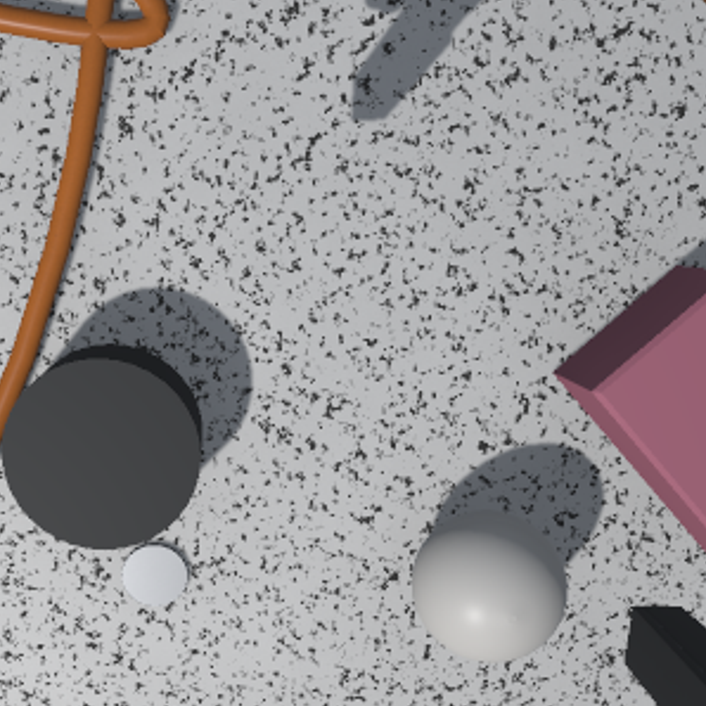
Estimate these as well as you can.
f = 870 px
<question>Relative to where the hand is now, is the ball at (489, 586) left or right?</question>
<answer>right</answer>
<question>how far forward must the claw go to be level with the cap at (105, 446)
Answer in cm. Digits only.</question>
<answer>10.5</answer>
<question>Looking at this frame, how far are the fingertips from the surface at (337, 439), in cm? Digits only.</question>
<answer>13.5</answer>
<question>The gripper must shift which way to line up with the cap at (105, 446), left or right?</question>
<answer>left</answer>
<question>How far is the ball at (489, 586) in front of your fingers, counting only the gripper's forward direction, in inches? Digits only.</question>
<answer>3.7</answer>
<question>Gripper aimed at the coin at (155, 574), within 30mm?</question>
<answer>No.</answer>
